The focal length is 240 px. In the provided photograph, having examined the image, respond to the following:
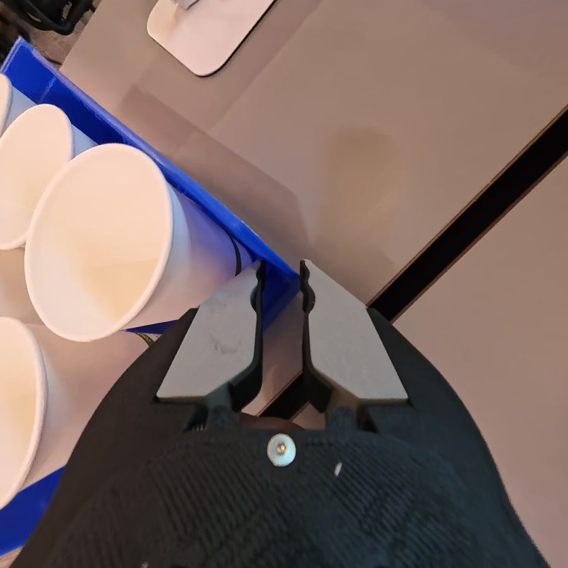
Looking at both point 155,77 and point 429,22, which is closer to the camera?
point 429,22

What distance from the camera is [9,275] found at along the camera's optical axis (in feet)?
0.551

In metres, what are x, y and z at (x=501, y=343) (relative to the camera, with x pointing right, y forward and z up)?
(0.128, 0.140, -0.035)

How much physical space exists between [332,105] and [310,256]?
130 millimetres

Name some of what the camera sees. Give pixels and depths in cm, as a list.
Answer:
- blue bin [196,187]: 11.2 cm

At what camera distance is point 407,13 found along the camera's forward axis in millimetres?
188

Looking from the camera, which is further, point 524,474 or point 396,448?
point 524,474

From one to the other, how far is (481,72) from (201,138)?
237 mm

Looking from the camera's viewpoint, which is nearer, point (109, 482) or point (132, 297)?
point (109, 482)

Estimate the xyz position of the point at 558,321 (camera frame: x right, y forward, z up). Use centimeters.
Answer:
(15.3, 13.3, -2.1)

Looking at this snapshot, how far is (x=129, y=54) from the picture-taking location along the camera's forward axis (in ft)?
1.028

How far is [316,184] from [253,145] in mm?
79

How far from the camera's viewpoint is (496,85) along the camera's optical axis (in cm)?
16.0

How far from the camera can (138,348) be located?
180 millimetres

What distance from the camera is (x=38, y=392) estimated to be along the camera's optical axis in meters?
0.109

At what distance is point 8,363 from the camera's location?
12.1cm

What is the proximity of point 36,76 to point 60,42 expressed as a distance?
3.053 metres

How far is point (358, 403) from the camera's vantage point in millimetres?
63
